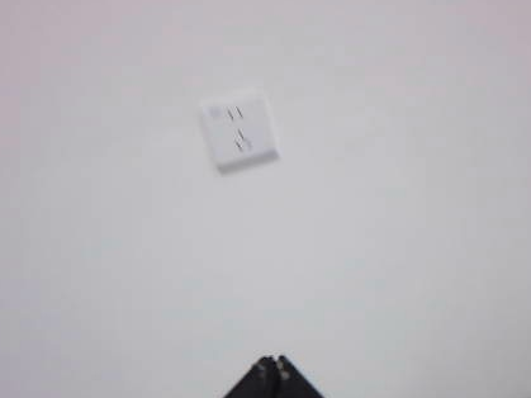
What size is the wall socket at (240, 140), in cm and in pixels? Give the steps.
Physical span: about 10.2 cm
Edge pixels: (228, 96), (248, 165)
Span in pixels = sqrt((248 - 228)^2 + (165 - 96)^2) = 72 px
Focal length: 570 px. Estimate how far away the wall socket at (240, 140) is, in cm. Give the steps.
Distance = focal length * physical span / span in pixels = 570 * 10.2 / 72 = 80.8 cm
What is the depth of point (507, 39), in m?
0.846
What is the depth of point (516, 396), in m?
0.906
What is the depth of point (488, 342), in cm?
89.7
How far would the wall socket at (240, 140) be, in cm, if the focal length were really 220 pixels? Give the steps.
Distance = focal length * physical span / span in pixels = 220 * 10.2 / 72 = 31.2 cm
